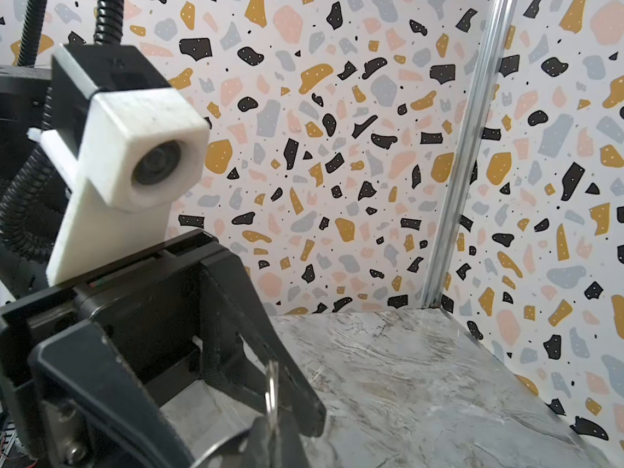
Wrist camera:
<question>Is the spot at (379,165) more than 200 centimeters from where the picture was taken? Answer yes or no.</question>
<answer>no</answer>
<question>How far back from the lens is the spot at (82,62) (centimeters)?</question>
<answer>9.8 centimeters</answer>
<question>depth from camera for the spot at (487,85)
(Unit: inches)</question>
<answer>31.7 inches</answer>
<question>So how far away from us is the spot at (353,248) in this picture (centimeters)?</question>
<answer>87.4 centimeters</answer>
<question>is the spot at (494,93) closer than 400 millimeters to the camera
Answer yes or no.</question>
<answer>no</answer>
